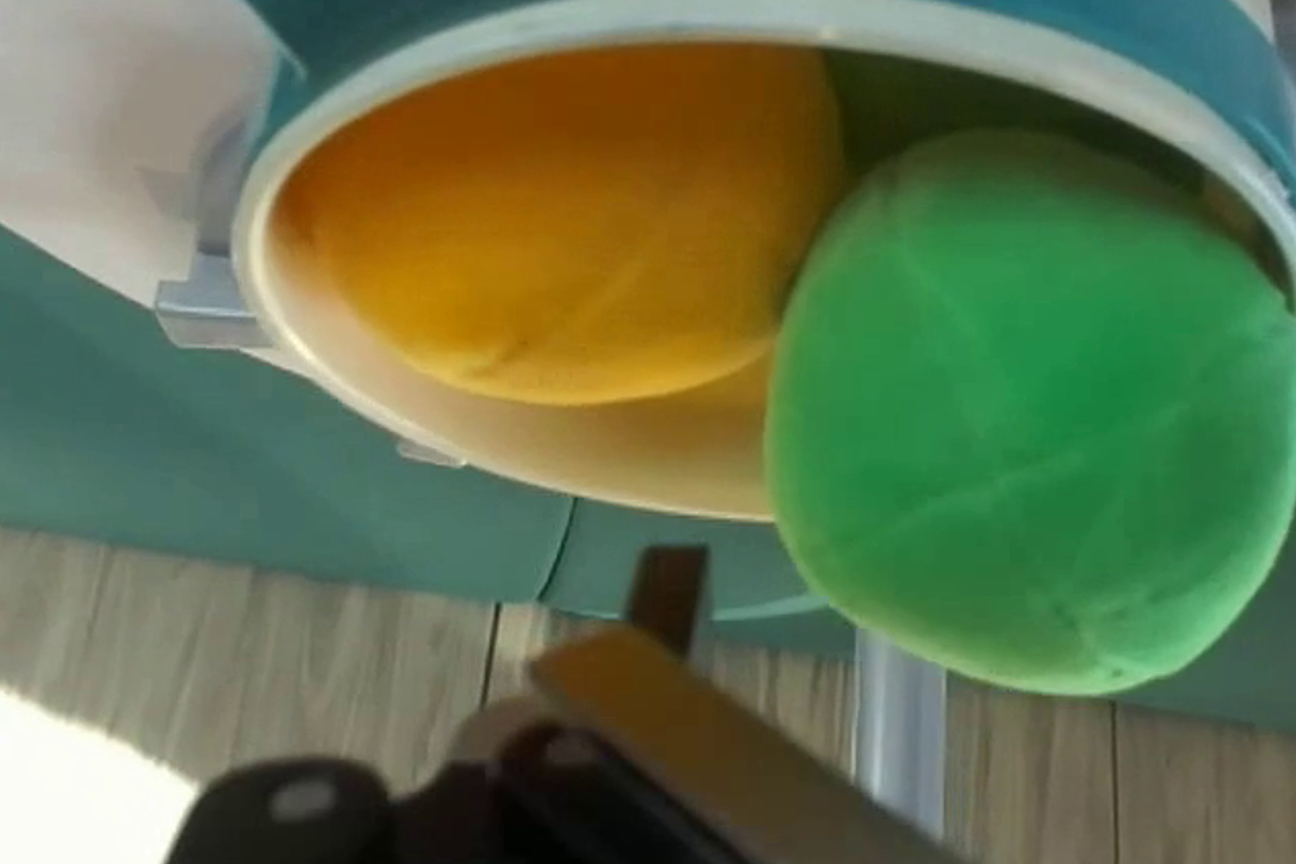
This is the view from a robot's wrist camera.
### check: width of the green stuffed toy < 10 centimetres?
Options: No | Yes
Yes

### Quick one: depth of the green stuffed toy?
Options: 14.4 centimetres | 28.9 centimetres | 57.7 centimetres
14.4 centimetres

